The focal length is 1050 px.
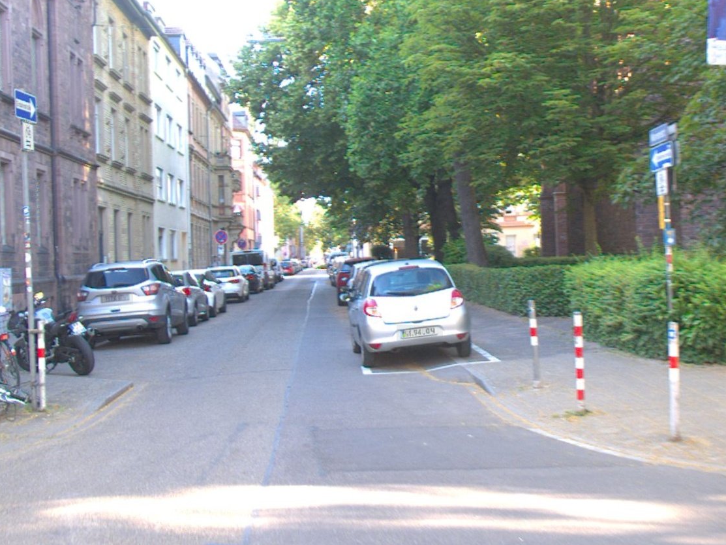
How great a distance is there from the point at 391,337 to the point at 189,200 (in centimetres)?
4581

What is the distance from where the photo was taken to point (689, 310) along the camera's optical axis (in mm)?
13073

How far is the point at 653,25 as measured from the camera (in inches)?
965

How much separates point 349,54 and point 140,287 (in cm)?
1409

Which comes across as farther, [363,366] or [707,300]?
[363,366]

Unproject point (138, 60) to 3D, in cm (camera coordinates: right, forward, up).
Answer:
(-950, 4537, 860)

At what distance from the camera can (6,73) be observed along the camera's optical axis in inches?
1071

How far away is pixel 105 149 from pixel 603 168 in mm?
20694

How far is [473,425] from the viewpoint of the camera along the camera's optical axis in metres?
9.94

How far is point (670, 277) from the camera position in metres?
13.3

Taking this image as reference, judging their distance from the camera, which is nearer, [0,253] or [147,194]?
[0,253]

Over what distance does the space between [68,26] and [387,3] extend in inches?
381

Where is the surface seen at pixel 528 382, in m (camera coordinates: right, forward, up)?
(1.98, 12.49, -1.25)

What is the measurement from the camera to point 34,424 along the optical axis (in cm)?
1143

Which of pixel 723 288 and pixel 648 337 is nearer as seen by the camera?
pixel 723 288

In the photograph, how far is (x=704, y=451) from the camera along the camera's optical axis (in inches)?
332

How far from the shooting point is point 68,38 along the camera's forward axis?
106ft

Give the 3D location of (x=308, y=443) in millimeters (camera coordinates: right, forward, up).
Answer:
(-460, 9102, -1387)

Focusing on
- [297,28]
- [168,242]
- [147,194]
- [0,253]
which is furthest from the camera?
[168,242]

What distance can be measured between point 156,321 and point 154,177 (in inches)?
1058

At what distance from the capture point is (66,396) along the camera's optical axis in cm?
1318

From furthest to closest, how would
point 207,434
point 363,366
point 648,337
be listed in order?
point 363,366, point 648,337, point 207,434

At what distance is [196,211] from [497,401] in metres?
51.7
